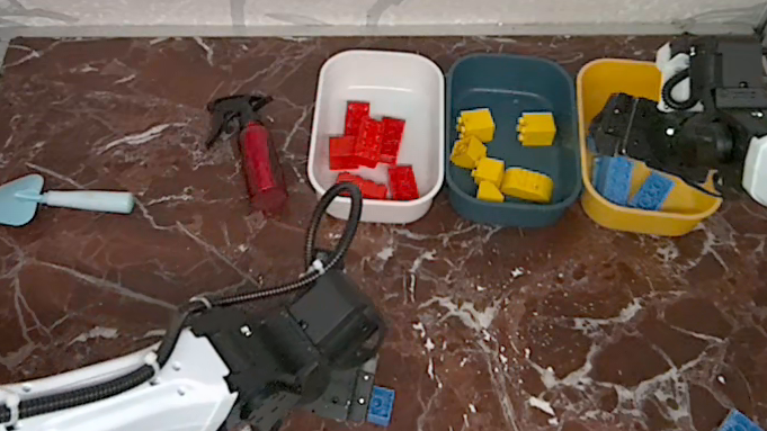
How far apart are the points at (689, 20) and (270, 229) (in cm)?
72.7
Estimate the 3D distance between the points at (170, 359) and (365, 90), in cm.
62.8
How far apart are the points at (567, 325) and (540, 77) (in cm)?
32.6
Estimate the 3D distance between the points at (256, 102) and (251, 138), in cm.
6.7
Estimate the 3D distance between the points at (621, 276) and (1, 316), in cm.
72.0
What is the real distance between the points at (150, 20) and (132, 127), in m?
0.214
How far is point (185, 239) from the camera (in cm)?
101.6
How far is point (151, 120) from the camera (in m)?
1.126
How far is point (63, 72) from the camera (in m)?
1.189
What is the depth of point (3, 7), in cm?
123.4
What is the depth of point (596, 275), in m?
0.983
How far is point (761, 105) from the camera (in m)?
0.748
